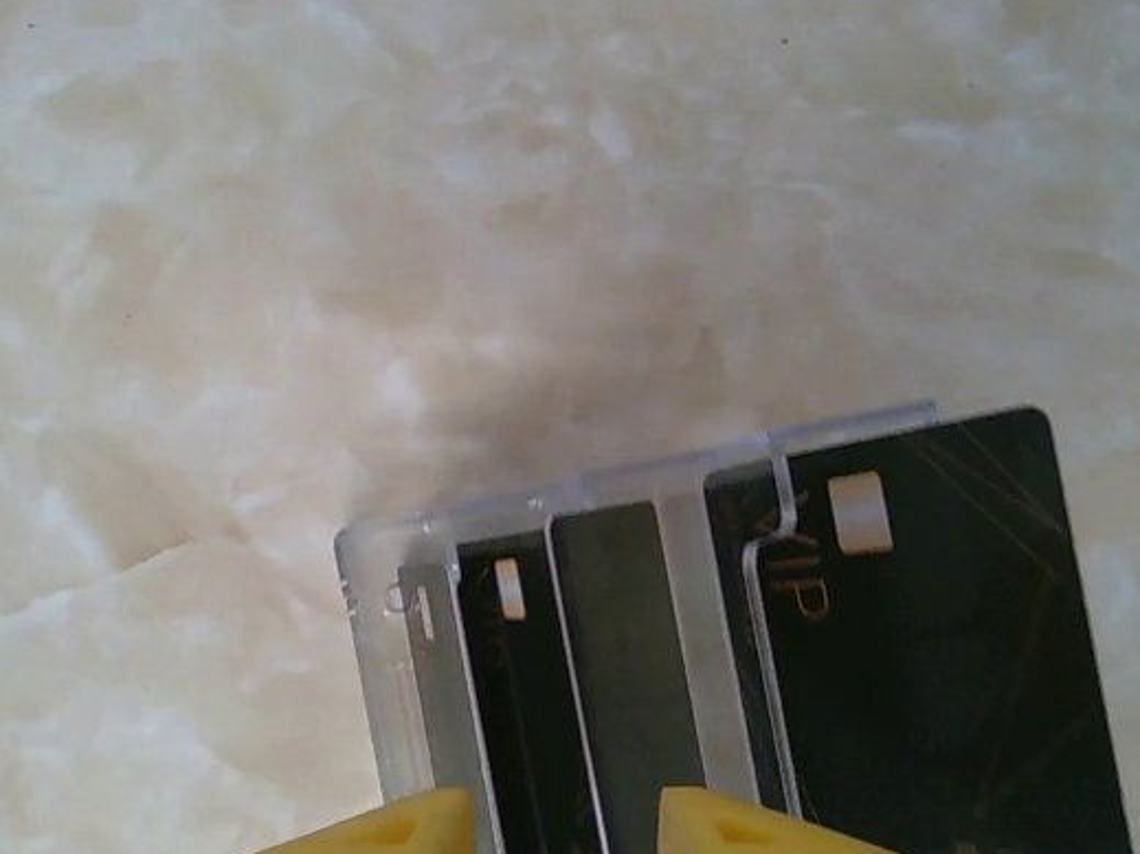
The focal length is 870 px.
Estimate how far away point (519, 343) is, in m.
0.213
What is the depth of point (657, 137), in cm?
21.6
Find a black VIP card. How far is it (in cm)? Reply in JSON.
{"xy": [921, 602], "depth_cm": 11.7}
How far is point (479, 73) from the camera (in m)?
0.214
